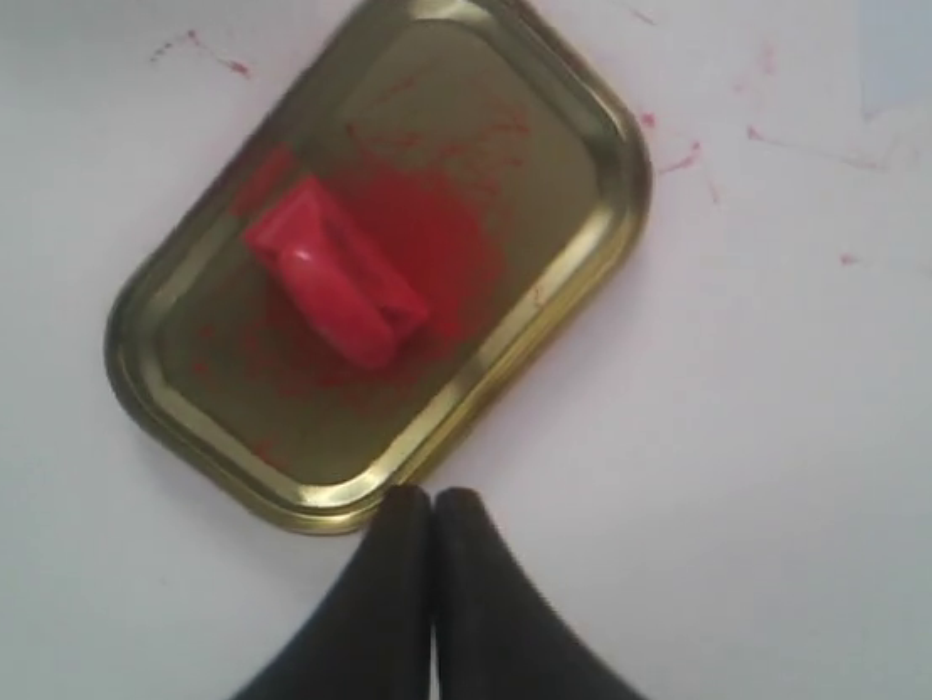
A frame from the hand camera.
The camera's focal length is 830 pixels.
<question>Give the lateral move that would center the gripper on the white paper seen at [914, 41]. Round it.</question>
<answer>Probably 13 cm to the right.</answer>
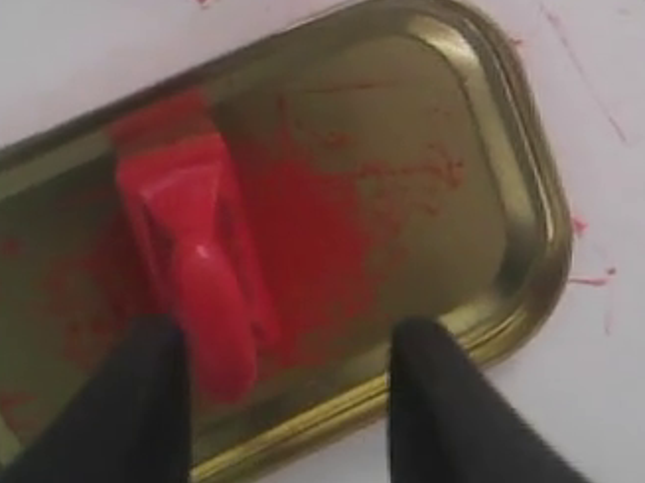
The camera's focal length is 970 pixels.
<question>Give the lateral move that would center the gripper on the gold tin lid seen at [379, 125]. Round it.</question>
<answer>Probably 2 cm to the right.</answer>
